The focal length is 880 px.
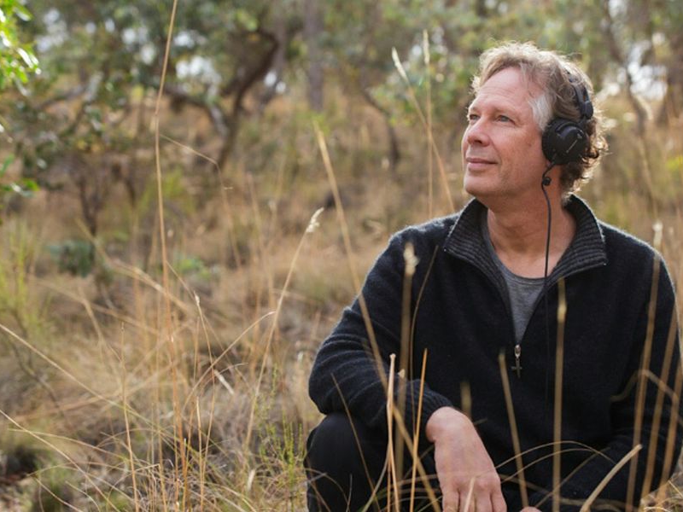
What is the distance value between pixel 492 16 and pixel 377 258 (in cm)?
629

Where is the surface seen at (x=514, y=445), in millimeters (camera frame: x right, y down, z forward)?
(401, 439, 2050)

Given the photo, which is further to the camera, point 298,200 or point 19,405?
point 298,200

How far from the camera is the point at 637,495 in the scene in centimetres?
210

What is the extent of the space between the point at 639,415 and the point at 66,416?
6.63 feet

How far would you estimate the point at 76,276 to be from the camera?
4946mm

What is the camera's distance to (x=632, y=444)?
211cm

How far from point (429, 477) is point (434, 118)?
5.04 m

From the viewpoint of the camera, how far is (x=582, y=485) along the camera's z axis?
203 centimetres

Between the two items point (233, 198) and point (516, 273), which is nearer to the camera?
point (516, 273)

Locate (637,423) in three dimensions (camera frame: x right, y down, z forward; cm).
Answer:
(69, 39, 207)

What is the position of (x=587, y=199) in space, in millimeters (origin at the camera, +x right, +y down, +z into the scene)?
(1641, -378, 5888)

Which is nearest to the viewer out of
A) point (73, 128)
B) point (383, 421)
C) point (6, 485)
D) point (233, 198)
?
point (383, 421)

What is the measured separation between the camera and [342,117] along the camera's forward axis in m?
10.1

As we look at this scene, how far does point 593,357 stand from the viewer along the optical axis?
7.04ft

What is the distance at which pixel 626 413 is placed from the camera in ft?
7.15

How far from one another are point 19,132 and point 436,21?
3.44m

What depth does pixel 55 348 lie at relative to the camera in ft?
11.9

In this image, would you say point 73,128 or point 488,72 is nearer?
point 488,72

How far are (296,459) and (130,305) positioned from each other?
235 centimetres

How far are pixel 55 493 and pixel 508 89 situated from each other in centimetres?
190

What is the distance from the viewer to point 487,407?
2.20 metres

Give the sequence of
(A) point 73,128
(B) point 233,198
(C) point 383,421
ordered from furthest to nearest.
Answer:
(B) point 233,198, (A) point 73,128, (C) point 383,421
